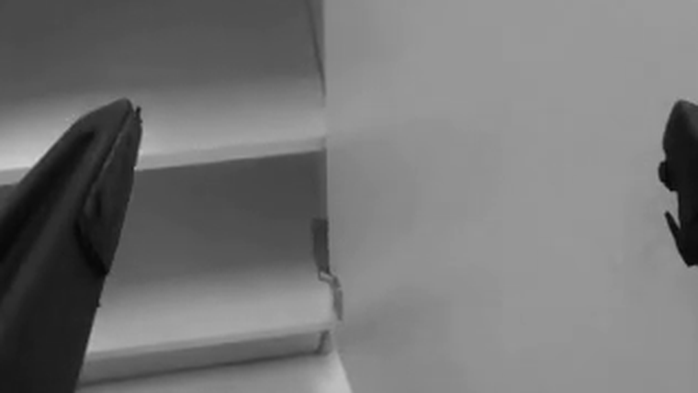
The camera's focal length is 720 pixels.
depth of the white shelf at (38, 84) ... 23.9 inches.
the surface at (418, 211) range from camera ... 15.2 inches.
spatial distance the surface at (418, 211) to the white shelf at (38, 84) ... 15.4 inches.
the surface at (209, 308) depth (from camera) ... 30.7 inches.
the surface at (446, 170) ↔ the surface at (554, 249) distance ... 3.8 inches.
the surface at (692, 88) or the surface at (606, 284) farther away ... The surface at (606, 284).
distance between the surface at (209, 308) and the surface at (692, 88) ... 26.7 inches.
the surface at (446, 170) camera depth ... 12.9 inches.
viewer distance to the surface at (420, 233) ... 15.4 inches.
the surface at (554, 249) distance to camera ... 9.5 inches.
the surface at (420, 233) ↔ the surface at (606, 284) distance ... 7.2 inches.
